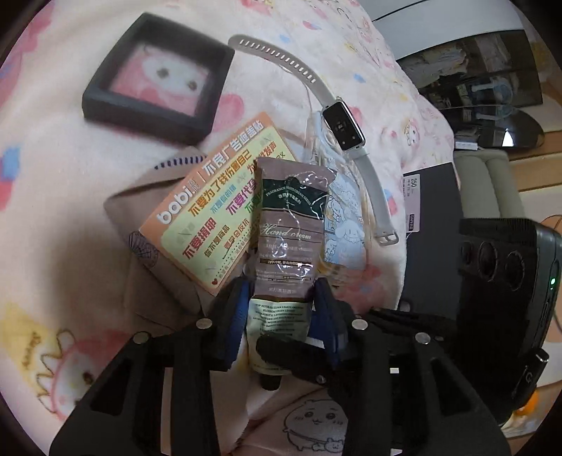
- How far off is the point at (220, 346) from whoever took this picture? Answer in cm. Number only.
= 6.9
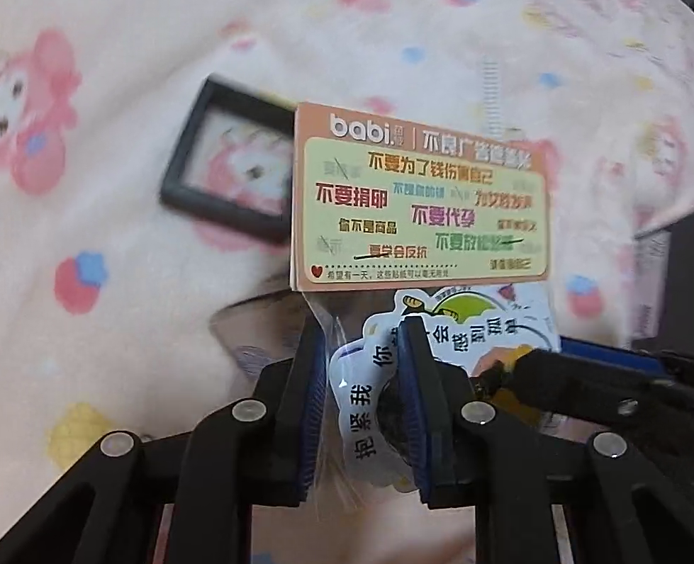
- How far off is the point at (351, 334) from whoever took this picture? Answer in cm. Number only.
= 12.6
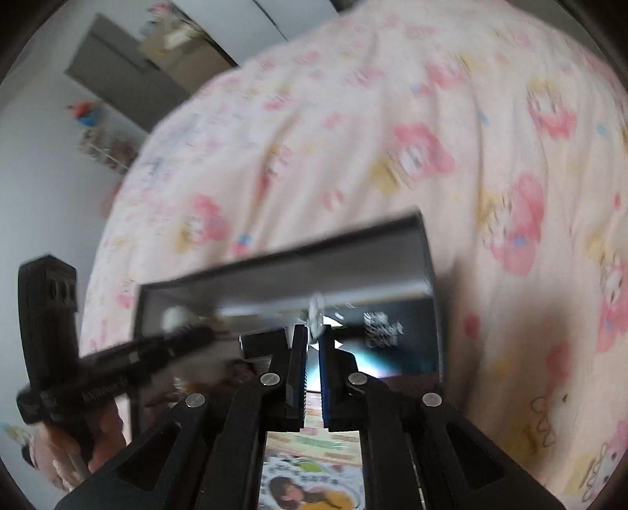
- How far off is the point at (400, 377) from whoever took this picture? Answer in cm. Number only.
= 14.2
